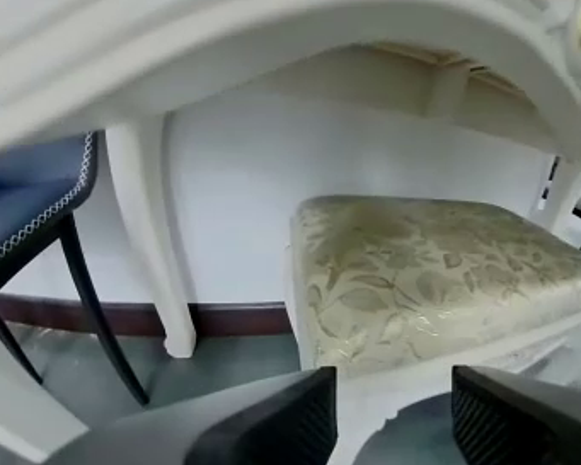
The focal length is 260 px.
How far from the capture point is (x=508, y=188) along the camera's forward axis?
18.45 inches

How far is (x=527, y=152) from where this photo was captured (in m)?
0.42

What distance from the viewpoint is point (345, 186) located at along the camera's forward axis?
0.49m

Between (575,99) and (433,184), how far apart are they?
0.47 metres

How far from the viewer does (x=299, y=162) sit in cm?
46.8

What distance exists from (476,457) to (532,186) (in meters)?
0.72

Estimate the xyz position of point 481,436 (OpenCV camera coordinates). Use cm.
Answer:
(5.4, 6.6, 5.1)

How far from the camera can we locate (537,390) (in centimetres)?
4.0

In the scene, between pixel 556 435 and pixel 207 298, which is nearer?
pixel 556 435

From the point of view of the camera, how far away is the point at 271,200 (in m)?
0.50

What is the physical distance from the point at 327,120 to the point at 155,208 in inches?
12.67

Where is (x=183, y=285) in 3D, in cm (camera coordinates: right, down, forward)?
(-23.6, 10.9, 57.6)

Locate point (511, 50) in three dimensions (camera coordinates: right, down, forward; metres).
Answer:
(0.067, -0.066, 0.055)

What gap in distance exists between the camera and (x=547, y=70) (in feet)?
0.17

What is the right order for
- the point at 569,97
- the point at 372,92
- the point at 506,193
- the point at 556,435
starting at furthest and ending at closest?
the point at 506,193, the point at 372,92, the point at 569,97, the point at 556,435

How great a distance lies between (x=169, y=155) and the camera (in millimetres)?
461

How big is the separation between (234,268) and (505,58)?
1.811 ft

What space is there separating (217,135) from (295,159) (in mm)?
139

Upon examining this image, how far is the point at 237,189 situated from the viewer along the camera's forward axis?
0.49m

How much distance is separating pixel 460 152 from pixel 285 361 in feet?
1.99

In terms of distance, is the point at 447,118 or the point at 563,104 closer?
the point at 563,104

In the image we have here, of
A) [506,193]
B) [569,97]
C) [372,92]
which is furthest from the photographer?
[506,193]

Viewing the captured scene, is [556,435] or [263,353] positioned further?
[263,353]
